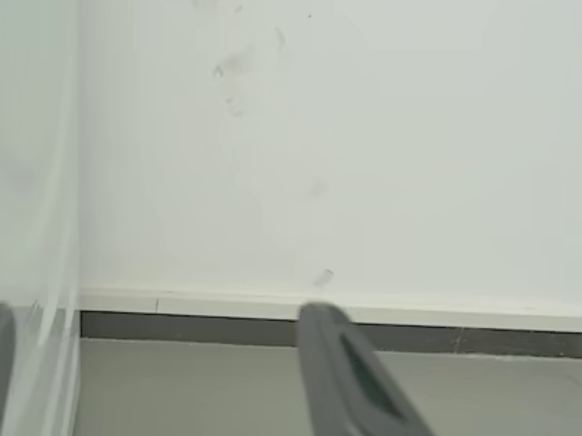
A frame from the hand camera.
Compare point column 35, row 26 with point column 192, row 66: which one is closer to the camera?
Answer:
point column 35, row 26
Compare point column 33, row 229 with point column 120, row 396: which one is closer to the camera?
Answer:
point column 33, row 229
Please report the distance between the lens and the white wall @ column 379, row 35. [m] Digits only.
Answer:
0.837
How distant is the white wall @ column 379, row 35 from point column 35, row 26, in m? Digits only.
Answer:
0.474
